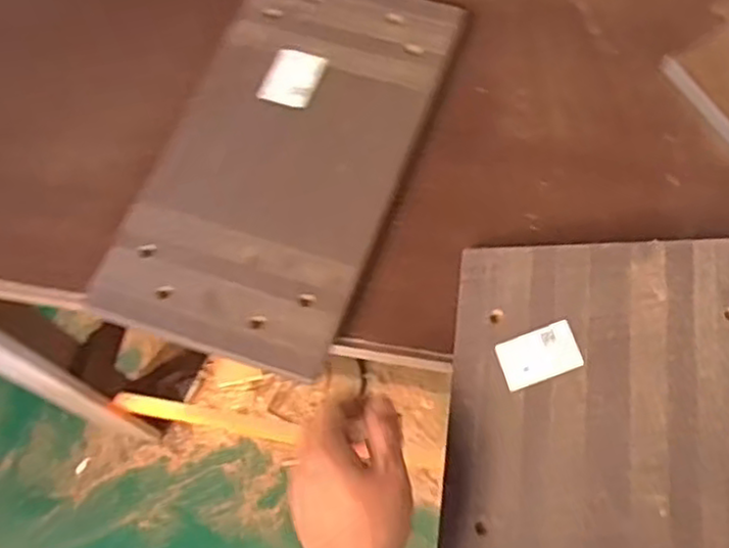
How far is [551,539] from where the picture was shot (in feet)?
1.638

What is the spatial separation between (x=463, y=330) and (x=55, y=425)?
1151 mm

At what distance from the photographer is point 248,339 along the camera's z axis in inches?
23.63

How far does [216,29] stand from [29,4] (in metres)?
0.215

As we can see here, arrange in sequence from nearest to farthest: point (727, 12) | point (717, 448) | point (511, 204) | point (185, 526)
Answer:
point (717, 448), point (511, 204), point (727, 12), point (185, 526)

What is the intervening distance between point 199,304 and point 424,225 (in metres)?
0.203

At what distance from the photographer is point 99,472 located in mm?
1440

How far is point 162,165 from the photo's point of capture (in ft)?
2.250

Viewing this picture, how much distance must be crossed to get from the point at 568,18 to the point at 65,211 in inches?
20.15

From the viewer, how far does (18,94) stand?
0.750 meters

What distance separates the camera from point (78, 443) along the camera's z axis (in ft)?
4.811

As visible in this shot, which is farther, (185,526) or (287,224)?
(185,526)

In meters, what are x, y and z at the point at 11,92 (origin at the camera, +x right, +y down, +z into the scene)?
(-0.342, -0.175, 0.754)

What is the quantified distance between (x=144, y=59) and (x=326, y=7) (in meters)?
0.186

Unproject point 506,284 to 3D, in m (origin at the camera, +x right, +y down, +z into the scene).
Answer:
(0.117, 0.009, 0.590)

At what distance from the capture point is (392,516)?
1.486 ft

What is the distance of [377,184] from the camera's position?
0.671 meters

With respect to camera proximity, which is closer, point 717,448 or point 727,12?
point 717,448

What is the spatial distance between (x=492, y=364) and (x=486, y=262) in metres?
0.090

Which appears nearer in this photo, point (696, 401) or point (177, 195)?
point (696, 401)

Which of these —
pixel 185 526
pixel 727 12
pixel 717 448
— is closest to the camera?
pixel 717 448

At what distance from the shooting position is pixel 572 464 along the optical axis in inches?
20.26

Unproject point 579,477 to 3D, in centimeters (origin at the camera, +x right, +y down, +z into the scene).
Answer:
(15.5, 14.7, 50.9)
